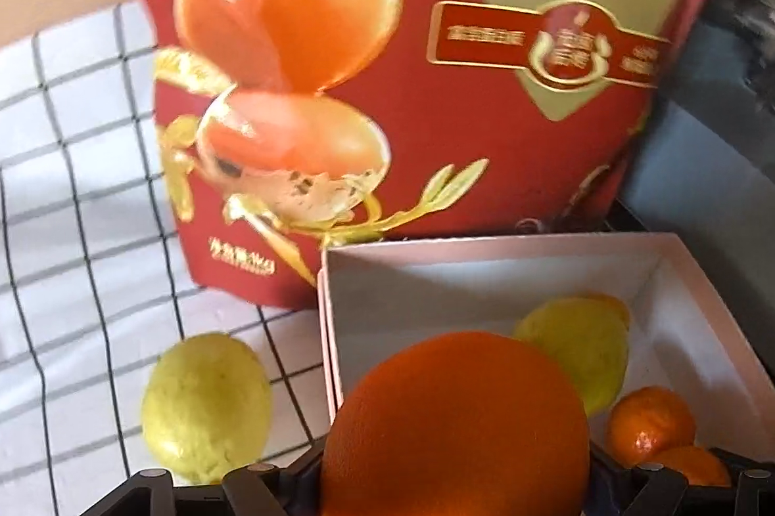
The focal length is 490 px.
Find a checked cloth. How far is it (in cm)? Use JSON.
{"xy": [38, 206], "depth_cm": 19.6}
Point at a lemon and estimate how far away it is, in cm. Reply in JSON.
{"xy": [206, 406], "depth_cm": 16.7}
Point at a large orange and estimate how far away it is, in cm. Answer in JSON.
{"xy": [455, 462], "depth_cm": 9.6}
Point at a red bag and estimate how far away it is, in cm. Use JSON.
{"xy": [452, 55], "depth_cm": 16.4}
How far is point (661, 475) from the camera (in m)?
0.09
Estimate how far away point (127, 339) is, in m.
0.23
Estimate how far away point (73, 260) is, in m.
0.20
